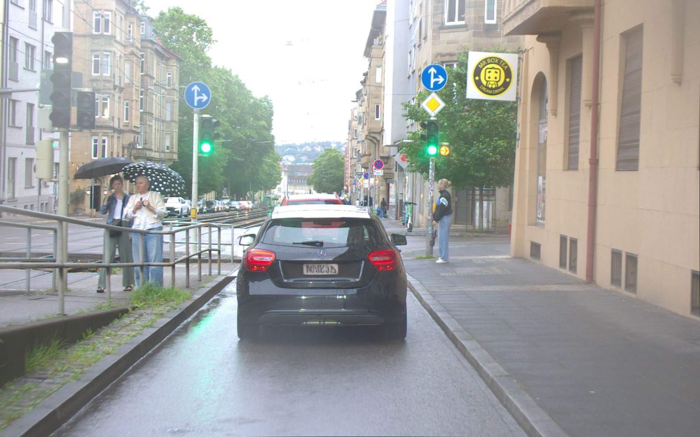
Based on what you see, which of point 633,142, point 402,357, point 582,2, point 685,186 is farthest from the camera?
point 582,2

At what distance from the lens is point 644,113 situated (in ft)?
57.1

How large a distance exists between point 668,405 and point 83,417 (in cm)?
407

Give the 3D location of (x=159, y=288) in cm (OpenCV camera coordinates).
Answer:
(-245, 97, 1631)

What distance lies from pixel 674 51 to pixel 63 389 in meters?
9.63

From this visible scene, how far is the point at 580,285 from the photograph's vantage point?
1958 centimetres

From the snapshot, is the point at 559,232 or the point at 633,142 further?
the point at 559,232

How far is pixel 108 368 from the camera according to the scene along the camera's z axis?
10.0 meters

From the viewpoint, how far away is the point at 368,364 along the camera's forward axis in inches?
460

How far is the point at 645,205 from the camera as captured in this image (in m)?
16.9

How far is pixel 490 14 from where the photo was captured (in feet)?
172

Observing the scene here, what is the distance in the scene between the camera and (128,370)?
1044cm

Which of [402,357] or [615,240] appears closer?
[402,357]

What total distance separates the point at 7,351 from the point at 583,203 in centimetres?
1418

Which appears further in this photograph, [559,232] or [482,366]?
[559,232]

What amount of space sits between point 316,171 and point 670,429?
5.33 metres

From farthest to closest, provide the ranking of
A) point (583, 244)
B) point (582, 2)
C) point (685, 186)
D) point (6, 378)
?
1. point (583, 244)
2. point (582, 2)
3. point (685, 186)
4. point (6, 378)

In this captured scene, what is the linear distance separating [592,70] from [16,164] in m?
54.9

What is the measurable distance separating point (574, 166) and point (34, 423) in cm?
1577

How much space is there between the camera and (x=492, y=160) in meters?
45.7

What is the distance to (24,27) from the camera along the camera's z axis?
72.6m

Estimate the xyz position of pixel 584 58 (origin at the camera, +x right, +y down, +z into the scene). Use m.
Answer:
(4.07, -2.66, 21.44)

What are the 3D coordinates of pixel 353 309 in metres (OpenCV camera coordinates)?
(0.06, 0.93, 12.30)
